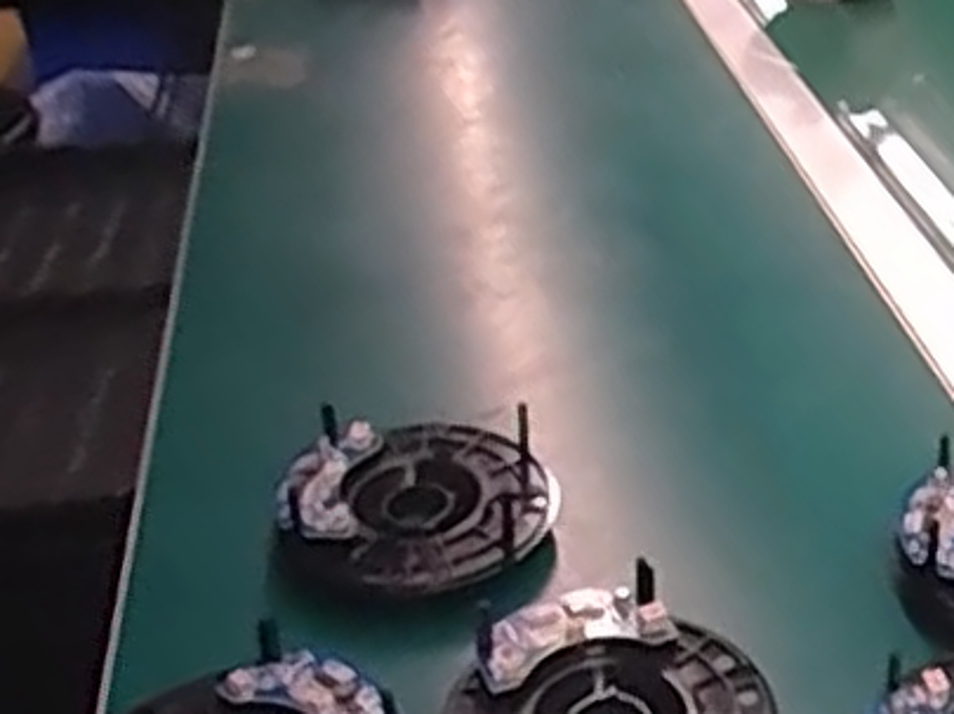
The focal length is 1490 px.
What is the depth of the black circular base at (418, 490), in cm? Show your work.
Endpoints: (276, 501), (560, 501)
Actual span ≈ 10.8 cm
Span in pixels = 560 - 276 = 284 px
Distance = focal length · actual span / span in pixels = 1490 · 10.8 / 284 = 56.7 cm
